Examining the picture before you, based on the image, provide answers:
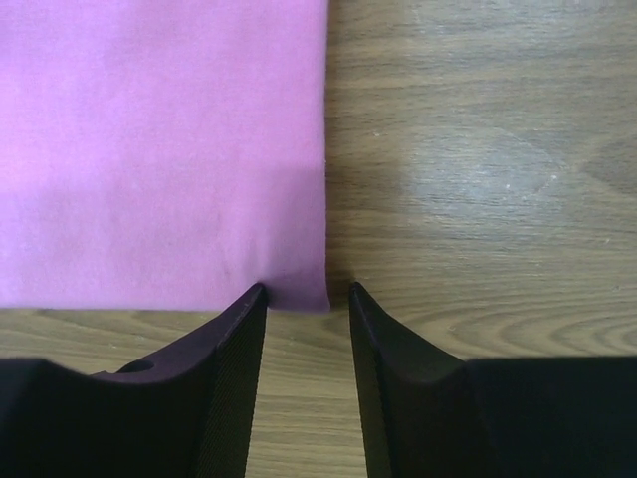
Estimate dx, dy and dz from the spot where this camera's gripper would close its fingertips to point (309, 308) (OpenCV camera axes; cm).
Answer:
(0.1, 0.6, 0.3)

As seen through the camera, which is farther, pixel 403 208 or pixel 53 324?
pixel 53 324

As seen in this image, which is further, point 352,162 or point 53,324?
point 53,324

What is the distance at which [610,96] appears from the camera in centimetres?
11.4

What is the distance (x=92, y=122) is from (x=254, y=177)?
5.5 centimetres

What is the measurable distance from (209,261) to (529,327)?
0.413ft

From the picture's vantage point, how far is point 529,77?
113mm

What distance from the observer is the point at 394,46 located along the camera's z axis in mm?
112

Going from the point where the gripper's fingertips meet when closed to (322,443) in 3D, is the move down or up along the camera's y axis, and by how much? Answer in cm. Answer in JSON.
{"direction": "down", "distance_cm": 8.3}

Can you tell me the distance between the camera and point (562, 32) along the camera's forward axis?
10.7 centimetres

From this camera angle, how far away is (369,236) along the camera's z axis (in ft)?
0.46

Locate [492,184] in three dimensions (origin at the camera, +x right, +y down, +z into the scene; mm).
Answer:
(57, -19, 129)

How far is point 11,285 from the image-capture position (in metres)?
0.15

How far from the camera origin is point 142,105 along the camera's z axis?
4.78 inches

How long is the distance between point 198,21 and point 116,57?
28mm

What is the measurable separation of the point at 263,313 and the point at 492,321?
0.09m

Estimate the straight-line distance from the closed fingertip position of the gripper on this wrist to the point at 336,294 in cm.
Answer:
1.3

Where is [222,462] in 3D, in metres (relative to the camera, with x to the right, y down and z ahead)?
(-0.022, 0.049, 0.085)

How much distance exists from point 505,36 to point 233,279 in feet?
0.38

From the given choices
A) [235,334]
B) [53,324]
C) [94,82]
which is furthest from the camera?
[53,324]

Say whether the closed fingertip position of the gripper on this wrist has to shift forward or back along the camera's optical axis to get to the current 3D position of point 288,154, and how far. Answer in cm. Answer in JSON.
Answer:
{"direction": "back", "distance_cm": 2.7}

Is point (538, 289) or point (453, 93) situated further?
point (538, 289)

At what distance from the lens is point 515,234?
13.6cm

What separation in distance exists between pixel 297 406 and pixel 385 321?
0.10 m

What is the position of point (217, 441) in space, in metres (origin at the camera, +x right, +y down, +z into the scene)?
(-0.022, 0.042, 0.081)

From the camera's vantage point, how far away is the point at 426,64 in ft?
0.37

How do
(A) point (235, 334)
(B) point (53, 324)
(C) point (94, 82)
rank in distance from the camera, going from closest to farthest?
(A) point (235, 334) < (C) point (94, 82) < (B) point (53, 324)
